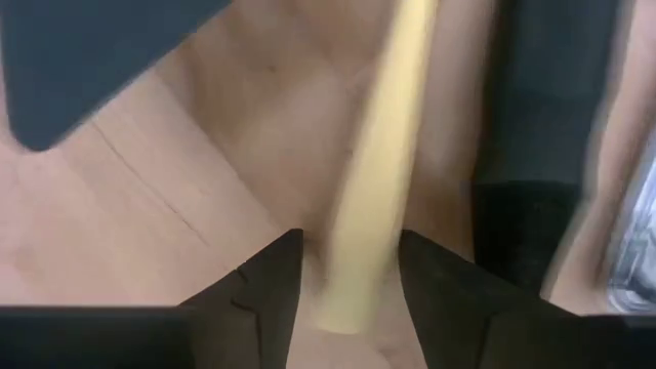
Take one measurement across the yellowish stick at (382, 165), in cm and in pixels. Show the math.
Real span ≈ 1.7 cm
Endpoints: (352, 157), (410, 173)
Apparent span = √((410 - 352)² + (173 - 157)²) = 60 px
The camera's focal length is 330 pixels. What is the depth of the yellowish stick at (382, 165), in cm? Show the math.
Distance from the camera = focal length · real span / apparent span = 330 · 1.7 / 60 = 9.3 cm
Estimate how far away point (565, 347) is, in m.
0.042
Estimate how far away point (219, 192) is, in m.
0.105
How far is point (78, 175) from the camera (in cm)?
11.0
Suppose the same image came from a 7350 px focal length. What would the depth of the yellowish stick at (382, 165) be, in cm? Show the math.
Distance from the camera = focal length · real span / apparent span = 7350 · 1.7 / 60 = 208.2 cm
